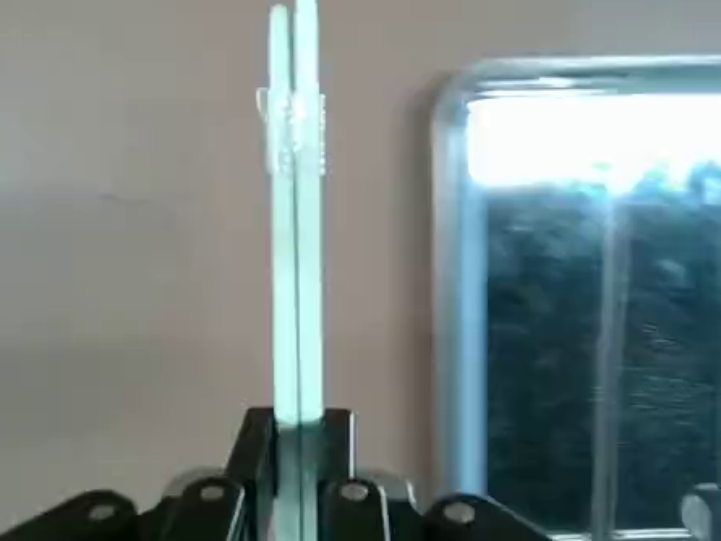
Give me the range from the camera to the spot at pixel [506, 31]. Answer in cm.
27 cm, roughly.
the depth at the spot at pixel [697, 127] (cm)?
Its depth is about 28 cm.
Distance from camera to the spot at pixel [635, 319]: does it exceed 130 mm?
Yes
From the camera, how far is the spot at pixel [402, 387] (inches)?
Close to 11 in.
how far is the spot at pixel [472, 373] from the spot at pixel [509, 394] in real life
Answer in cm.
That's roughly 2 cm.
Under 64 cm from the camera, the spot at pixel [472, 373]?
Yes
